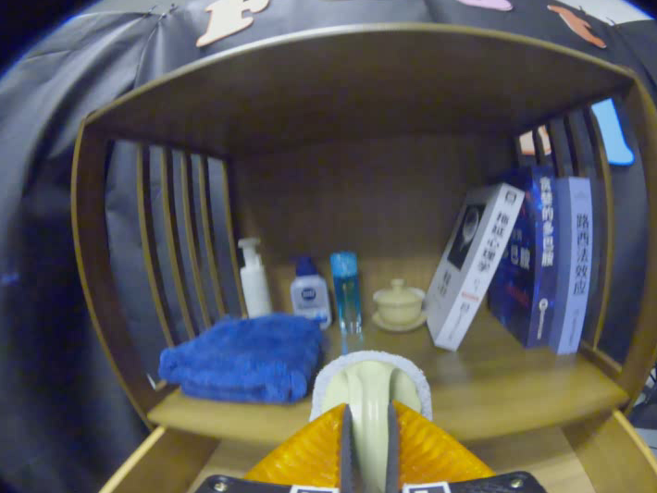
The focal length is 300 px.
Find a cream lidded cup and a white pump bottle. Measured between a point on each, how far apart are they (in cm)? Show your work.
Cream lidded cup: pixel (400, 302), depth ≈ 44.7 cm
White pump bottle: pixel (253, 277), depth ≈ 49.0 cm
Offset in the image plane ≈ 24.8 cm
Depth offset = 49.0 - 44.7 = 4.3 cm
Straight-line distance = √(offset in the image plane² + depth offset²) = √(24.8² + 4.3²) = 25.2 cm
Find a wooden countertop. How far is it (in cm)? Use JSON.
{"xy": [520, 381], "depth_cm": 29.9}
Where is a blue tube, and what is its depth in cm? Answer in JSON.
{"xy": [347, 290], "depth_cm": 46.7}
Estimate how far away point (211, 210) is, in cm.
43.9
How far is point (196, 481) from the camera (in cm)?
27.3
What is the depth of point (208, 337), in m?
0.334
